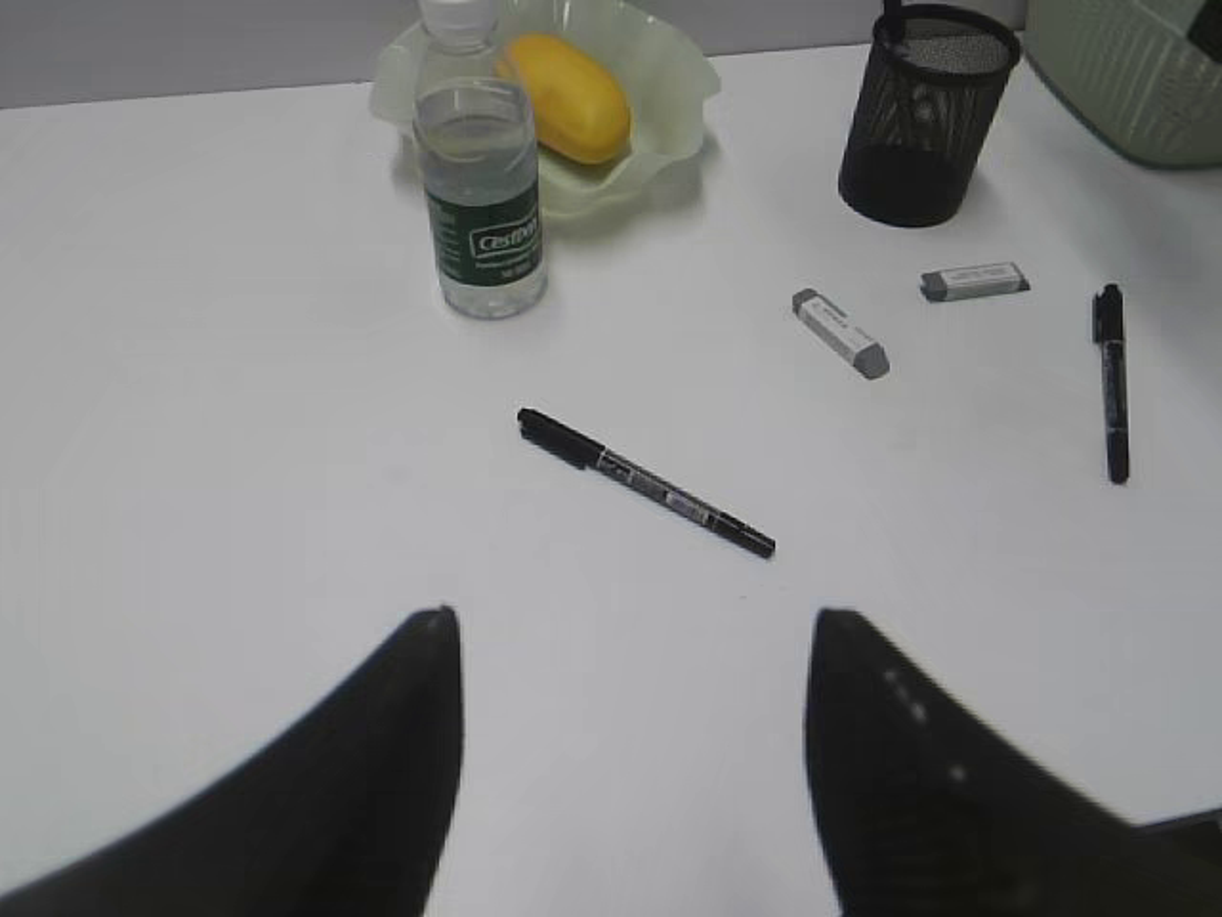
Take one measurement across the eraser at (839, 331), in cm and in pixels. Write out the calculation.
True size ≈ 6.6 cm
Opposite edges: (796, 293), (885, 372)
Size in pixels = √((885 - 796)² + (372 - 293)²) = 119 px
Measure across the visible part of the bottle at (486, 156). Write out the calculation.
True size ≈ 5.6 cm
Opposite edges: (419, 162), (535, 153)
Size in pixels = √((535 - 419)² + (162 - 153)²) = 116 px
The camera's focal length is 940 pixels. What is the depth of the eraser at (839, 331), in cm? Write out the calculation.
Distance from the camera = focal length · true size / size in pixels = 940 · 6.6 / 119 = 52.1 cm
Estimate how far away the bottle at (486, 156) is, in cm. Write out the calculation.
Distance from the camera = focal length · true size / size in pixels = 940 · 5.6 / 116 = 45.4 cm
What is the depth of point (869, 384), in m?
0.491
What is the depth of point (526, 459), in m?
0.453
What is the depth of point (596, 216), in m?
0.577
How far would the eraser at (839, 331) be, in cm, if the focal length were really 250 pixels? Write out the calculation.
Distance from the camera = focal length · true size / size in pixels = 250 · 6.6 / 119 = 13.9 cm
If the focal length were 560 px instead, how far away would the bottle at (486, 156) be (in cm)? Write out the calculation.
Distance from the camera = focal length · true size / size in pixels = 560 · 5.6 / 116 = 27.0 cm
